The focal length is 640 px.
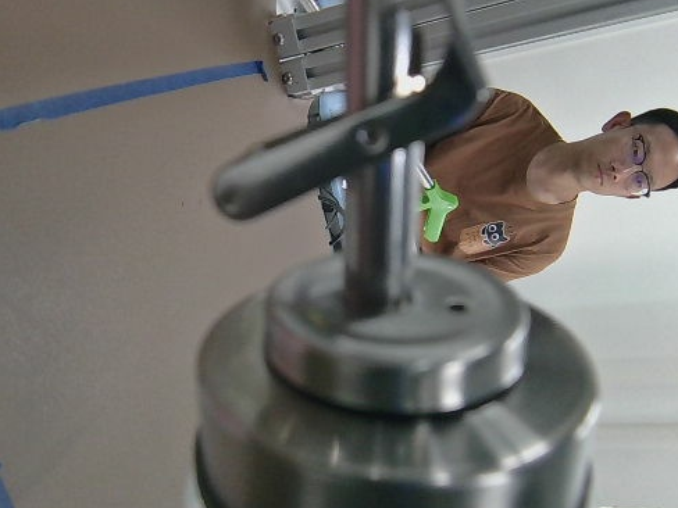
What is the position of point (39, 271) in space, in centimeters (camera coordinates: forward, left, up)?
(28.6, 13.6, -0.8)

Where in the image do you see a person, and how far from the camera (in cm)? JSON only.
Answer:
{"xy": [531, 186], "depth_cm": 155.8}

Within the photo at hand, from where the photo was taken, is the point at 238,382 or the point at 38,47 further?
the point at 38,47

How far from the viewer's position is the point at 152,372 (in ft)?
1.16

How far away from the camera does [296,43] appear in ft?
1.74

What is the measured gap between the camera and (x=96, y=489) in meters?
0.30

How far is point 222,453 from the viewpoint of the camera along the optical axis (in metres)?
0.13

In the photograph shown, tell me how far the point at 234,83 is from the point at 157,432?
259 millimetres

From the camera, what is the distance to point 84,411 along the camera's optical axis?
0.993ft

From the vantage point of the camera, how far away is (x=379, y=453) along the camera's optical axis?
0.12 metres

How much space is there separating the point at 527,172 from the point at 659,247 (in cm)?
109.8

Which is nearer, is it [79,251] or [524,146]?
[79,251]

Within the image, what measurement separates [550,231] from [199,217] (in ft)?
4.30

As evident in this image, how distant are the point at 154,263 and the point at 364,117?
265mm

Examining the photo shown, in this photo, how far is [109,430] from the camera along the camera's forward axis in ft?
1.04

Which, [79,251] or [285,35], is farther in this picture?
[285,35]

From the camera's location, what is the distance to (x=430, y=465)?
0.381 feet

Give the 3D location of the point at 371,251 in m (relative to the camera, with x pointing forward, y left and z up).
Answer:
(0.136, -0.007, 0.000)
